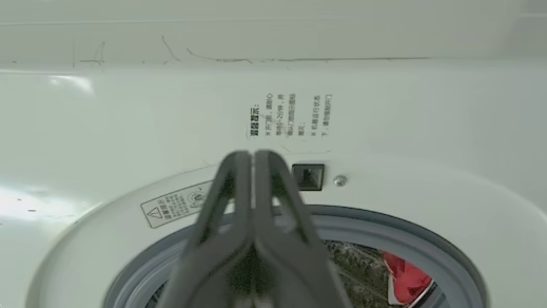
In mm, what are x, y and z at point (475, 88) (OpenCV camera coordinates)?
(113, -37, 295)

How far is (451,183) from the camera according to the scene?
14.35 inches

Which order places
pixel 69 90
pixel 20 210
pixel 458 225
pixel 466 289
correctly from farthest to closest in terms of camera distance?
1. pixel 466 289
2. pixel 458 225
3. pixel 20 210
4. pixel 69 90

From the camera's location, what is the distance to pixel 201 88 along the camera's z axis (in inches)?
11.31

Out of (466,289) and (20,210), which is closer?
(20,210)

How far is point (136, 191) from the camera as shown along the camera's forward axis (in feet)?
1.103

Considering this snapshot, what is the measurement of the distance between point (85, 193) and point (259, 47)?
14.9 centimetres

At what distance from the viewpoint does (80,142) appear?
1.012 feet

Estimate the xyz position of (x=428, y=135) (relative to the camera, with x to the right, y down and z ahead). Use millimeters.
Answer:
(92, -11, 314)

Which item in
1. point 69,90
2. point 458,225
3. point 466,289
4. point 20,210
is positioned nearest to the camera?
point 69,90

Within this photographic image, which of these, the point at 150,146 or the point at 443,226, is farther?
the point at 443,226

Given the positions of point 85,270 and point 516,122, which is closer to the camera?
point 516,122

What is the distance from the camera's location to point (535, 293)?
45.3cm

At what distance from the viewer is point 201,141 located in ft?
1.020

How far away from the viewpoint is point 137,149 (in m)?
0.313

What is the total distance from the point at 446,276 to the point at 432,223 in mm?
62

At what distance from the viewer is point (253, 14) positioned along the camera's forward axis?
0.329m

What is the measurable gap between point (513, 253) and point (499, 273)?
2.6 cm

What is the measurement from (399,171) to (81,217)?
0.715 feet

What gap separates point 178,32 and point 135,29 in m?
0.027

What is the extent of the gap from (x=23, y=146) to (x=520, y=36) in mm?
304

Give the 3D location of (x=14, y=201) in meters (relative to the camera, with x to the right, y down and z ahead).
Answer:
(-0.172, 0.032, 0.338)

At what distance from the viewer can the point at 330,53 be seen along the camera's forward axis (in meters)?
0.289
